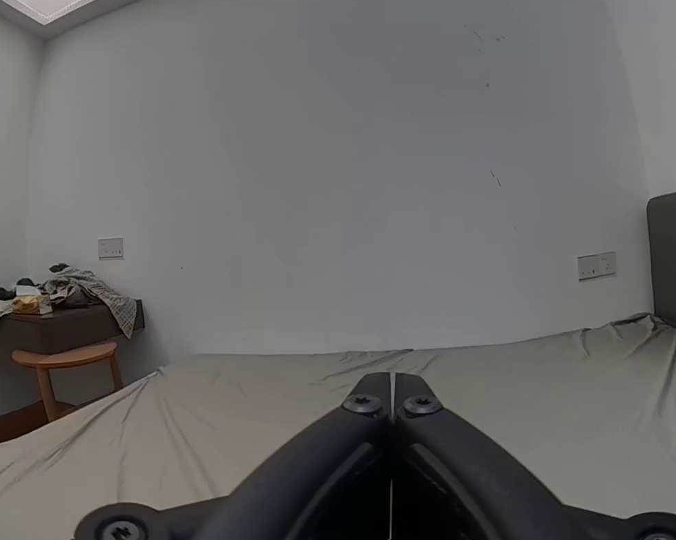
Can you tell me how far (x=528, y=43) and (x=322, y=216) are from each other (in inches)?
45.34

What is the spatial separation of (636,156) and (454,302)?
0.999 m

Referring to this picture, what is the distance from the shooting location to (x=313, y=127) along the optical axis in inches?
60.69

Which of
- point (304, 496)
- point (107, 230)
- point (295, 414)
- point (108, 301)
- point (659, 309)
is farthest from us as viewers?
point (107, 230)

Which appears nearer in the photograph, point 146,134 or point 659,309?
point 659,309

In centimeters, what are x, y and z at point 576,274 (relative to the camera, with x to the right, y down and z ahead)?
(93.5, 4.8, 137.1)

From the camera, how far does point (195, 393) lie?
1.216 meters

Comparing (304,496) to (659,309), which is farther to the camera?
(659,309)

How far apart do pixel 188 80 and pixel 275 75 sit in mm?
462

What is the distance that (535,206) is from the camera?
1385mm

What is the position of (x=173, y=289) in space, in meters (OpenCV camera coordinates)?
(-0.753, 0.107, 1.728)

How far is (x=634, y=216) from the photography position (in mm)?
1294

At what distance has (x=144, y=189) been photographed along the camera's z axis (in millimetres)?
1729

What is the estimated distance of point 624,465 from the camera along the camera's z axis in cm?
52.7

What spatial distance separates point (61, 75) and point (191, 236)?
4.765ft

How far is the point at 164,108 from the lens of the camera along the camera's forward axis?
1684 millimetres

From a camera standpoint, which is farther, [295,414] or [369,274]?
[369,274]

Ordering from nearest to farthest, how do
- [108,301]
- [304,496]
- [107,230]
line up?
[304,496]
[108,301]
[107,230]

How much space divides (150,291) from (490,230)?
5.036 ft

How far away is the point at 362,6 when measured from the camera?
1461mm

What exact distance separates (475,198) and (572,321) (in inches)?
25.27

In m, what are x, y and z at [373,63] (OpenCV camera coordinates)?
(0.130, -0.856, 1.470)

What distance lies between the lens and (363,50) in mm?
1474
